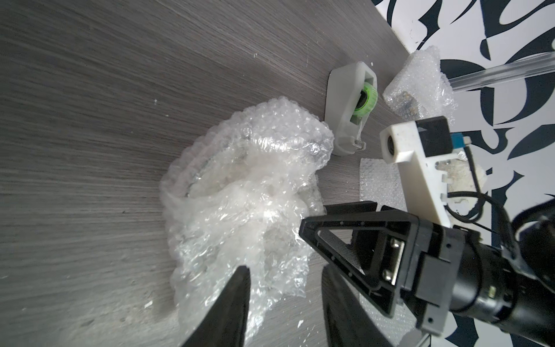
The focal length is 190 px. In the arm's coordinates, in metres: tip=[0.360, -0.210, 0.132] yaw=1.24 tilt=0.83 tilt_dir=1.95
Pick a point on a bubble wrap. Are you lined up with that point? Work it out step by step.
Bubble wrap: at (240, 193)
Spot straight below the gripper: (223, 240)
Error right in the image ≈ 0.008 m
Error up in the image ≈ 0.035 m
Image right, in the arm's axes = (cos(yaw), sin(yaw)) = (cos(1.24), sin(1.24)) = (0.325, 0.946)
Image up, in the arm's axes = (-sin(yaw), cos(yaw)) = (-0.946, 0.325)
Move = error right * image right + error up * image up = 0.008 * (0.325, 0.946) + 0.035 * (-0.946, 0.325) = (-0.031, 0.019) m
Goal = tip + move = (0.360, -0.210) + (-0.031, 0.019) = (0.329, -0.191) m
Distance to move = sqrt((-0.031)^2 + 0.019^2) = 0.036 m
Lined up (within 0.02 m)? 0.036 >= 0.02, so no
